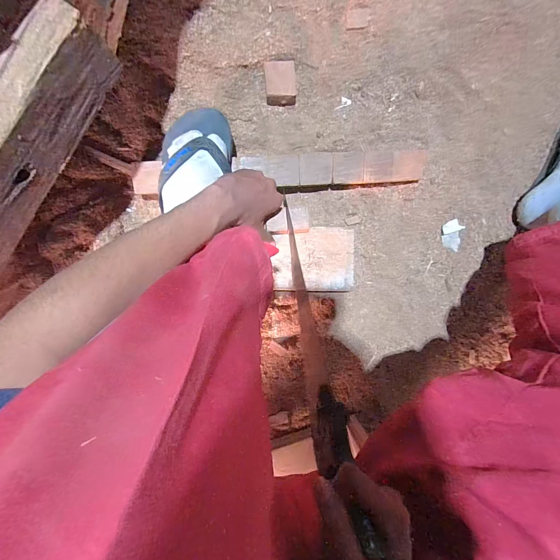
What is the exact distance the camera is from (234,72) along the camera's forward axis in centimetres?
52.4

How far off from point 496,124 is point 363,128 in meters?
0.263

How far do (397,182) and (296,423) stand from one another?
0.509 metres

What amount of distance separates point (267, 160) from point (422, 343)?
467 millimetres

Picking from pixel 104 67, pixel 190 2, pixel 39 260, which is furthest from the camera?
pixel 190 2

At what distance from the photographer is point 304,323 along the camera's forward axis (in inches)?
23.32

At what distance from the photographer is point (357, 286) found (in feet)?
1.943

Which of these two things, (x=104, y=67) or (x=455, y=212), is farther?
(x=455, y=212)

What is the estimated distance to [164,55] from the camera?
51.8 cm

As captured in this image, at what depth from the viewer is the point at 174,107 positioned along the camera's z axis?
523 millimetres

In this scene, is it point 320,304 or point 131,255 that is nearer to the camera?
point 131,255

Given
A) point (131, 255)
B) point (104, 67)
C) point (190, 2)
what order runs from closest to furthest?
point (131, 255), point (104, 67), point (190, 2)

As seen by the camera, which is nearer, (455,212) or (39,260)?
(39,260)

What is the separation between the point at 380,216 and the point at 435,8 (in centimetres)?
37.4

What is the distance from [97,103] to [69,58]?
0.200ft

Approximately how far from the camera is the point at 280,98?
20.58 inches

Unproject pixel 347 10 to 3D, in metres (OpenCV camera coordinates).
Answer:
(0.119, -0.475, 0.536)

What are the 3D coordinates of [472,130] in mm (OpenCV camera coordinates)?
(366, -285, 579)

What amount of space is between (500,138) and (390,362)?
0.483m

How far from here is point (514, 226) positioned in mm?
585

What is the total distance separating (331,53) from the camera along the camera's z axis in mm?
537

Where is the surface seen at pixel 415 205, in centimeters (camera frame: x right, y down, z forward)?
(25.6, -14.2, 57.6)

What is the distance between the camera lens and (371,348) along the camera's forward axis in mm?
616
